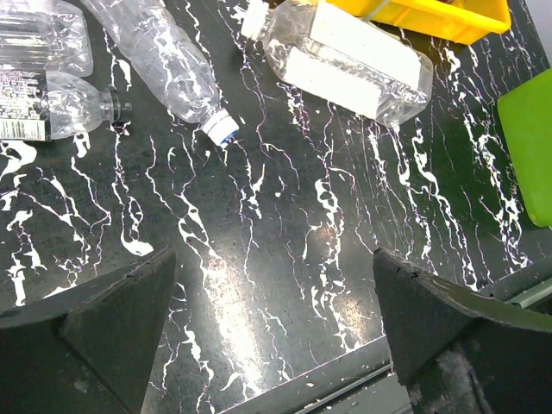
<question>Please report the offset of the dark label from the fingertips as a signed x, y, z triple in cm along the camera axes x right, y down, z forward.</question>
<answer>-19.8, -11.4, 11.3</answer>
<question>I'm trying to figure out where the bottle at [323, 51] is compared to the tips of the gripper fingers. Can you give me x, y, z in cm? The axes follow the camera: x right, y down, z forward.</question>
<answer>5.0, -18.7, 20.3</answer>
